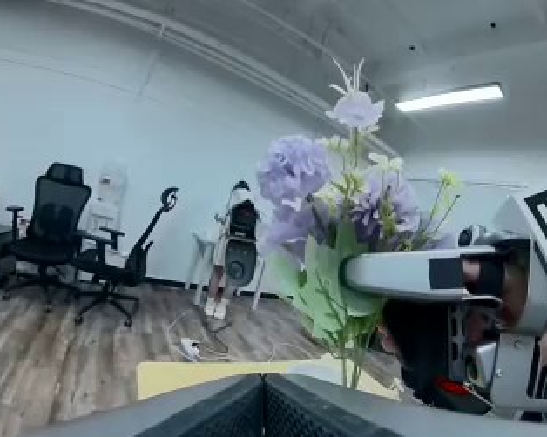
1. please estimate depth for point column 75, row 93
A rough figure will do.
9 ft
2. Quick one: depth of point column 204, row 72? A rough figure will do.
11 ft
3. Tell me how far into the scene point column 53, row 133 sits, measured from the camera. A rough figure will do.
8 ft
4. what is distance of point column 237, row 237 to the camera
A rough figure will do.
9 ft
